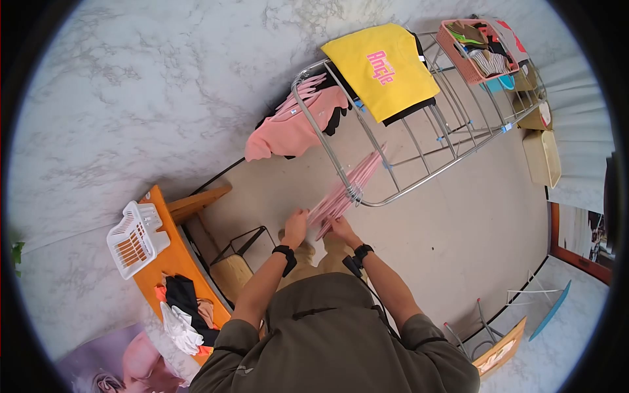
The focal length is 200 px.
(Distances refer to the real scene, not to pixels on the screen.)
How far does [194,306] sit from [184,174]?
2.254 feet

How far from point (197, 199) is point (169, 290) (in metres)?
0.532

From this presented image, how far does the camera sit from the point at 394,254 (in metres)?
1.482

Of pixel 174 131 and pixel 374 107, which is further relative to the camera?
pixel 174 131

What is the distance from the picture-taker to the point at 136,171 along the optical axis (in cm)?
54.9

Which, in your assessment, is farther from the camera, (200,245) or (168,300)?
(200,245)

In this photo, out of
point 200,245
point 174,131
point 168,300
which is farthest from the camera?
point 200,245

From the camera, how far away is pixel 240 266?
997mm

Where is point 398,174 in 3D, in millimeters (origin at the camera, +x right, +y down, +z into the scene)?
(574, -197, 1290)

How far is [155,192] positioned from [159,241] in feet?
0.698

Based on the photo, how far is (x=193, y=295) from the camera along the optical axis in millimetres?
705

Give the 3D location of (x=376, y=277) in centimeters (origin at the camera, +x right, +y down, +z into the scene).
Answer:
(15.0, 18.0, 44.7)

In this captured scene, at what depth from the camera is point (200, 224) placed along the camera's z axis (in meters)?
1.226

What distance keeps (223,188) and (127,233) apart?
0.743 metres

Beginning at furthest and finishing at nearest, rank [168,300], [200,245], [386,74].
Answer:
[200,245] > [168,300] > [386,74]

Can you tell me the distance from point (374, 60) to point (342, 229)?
0.520 metres

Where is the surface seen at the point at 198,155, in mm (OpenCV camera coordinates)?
(-565, -229, 849)

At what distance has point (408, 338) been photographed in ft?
0.833

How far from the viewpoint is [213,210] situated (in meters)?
1.357

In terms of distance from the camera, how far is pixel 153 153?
55.1 cm

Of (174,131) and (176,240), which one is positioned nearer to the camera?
(174,131)

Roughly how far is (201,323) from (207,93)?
92.3 cm

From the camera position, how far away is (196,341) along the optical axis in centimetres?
63.8
